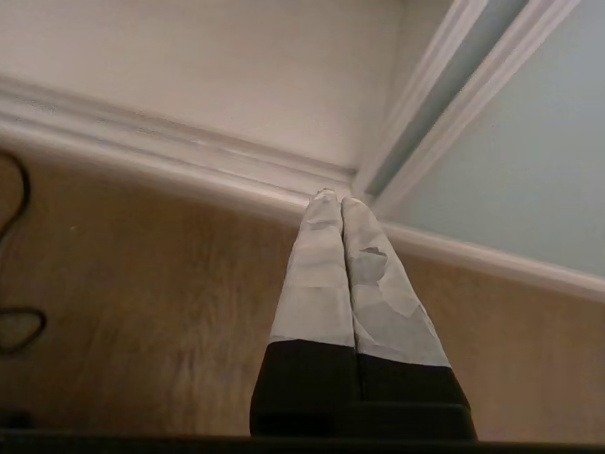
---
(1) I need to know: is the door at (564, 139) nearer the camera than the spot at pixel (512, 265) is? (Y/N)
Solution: Y
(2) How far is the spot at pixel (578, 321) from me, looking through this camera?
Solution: ~82.4 cm
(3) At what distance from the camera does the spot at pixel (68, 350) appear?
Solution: ~65.3 cm
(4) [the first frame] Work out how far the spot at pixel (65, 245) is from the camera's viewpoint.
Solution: ~70.4 cm
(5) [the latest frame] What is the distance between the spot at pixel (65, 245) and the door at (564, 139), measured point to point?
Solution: ~75.1 cm
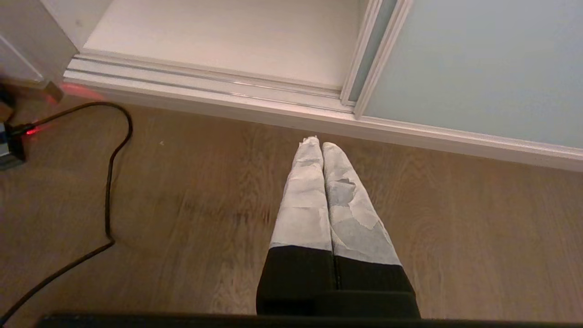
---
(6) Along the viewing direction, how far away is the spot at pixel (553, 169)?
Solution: ~87.4 cm
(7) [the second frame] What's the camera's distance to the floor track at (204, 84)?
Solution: ~79.8 cm
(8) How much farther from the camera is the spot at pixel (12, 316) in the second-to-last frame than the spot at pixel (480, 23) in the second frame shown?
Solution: 15.9 cm
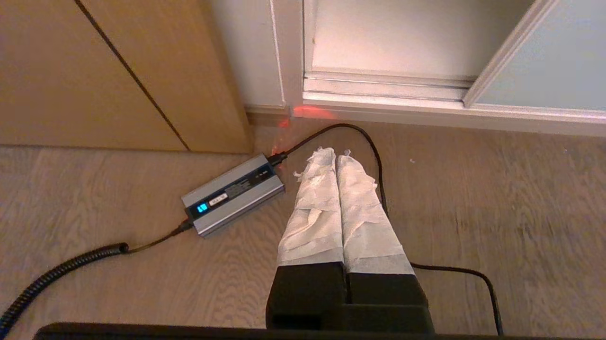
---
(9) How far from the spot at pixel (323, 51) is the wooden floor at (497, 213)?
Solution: ~60.2 cm
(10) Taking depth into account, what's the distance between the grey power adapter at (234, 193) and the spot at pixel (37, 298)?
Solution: ~47.8 cm
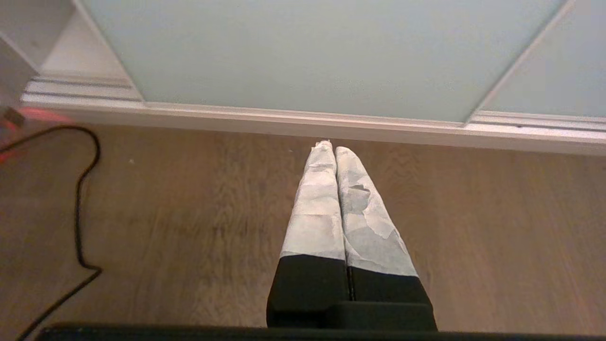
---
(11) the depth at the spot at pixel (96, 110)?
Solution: ~78.8 cm
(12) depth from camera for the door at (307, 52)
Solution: ~59.7 cm
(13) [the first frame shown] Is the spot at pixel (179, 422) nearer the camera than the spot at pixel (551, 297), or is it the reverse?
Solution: the spot at pixel (179, 422)
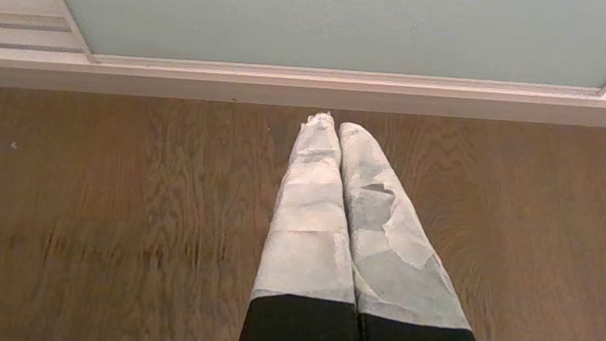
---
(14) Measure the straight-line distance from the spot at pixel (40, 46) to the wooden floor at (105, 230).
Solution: ~32.0 cm
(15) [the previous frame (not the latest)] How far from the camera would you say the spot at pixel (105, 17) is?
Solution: ~54.6 cm
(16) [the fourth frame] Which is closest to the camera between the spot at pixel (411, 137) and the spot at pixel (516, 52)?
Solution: the spot at pixel (516, 52)
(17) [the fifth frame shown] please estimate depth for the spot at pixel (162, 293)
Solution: ~69.5 cm
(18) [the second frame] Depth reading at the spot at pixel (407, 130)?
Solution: ~78.8 cm
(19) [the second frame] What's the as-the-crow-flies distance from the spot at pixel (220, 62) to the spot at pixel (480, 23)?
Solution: ~62.1 cm
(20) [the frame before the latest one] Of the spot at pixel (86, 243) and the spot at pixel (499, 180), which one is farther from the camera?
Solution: the spot at pixel (499, 180)
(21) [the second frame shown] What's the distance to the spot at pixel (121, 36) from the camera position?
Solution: ~83.7 cm
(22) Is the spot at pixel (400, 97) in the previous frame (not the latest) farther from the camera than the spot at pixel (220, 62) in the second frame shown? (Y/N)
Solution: N
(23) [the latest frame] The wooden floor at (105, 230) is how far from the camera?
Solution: ~72.6 cm
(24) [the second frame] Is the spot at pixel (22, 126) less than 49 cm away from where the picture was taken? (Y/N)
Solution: N
